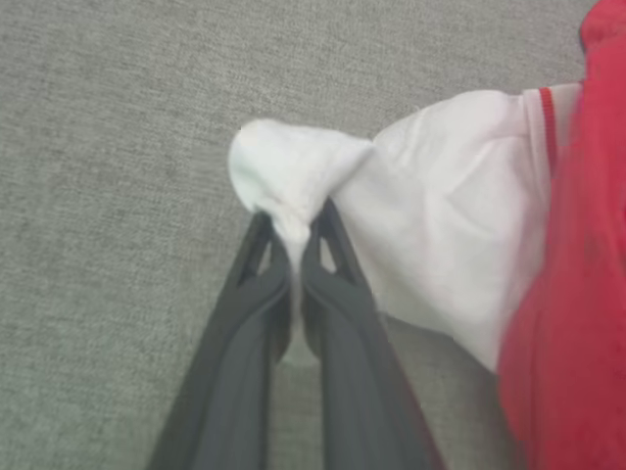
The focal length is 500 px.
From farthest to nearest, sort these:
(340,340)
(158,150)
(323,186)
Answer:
(158,150) > (323,186) > (340,340)

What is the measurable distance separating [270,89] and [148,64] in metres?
0.04

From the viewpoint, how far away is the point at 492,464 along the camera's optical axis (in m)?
0.14

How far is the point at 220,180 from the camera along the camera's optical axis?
0.495ft

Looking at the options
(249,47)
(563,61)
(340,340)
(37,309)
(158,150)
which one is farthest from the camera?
(563,61)

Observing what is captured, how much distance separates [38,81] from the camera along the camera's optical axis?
0.490 ft

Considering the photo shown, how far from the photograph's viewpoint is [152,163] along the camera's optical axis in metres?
0.15

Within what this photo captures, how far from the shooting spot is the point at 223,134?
15.6 cm

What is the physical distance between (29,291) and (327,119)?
0.333 ft

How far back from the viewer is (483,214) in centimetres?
12.4

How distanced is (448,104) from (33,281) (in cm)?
12.6

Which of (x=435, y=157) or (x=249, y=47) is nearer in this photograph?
(x=435, y=157)

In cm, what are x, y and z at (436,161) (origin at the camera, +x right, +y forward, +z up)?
(3.4, 13.4, 2.0)

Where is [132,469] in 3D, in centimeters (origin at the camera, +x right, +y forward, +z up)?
(-4.3, 12.5, -5.5)

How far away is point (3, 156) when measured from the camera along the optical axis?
13.9cm

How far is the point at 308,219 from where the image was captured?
9.0cm

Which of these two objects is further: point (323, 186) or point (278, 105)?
point (278, 105)

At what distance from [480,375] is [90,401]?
0.11 meters

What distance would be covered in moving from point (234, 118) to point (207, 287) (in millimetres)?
55

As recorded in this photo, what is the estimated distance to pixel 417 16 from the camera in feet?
0.66

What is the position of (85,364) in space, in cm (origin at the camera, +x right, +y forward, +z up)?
(-5.7, 12.9, -3.2)

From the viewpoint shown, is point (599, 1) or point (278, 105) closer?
point (278, 105)
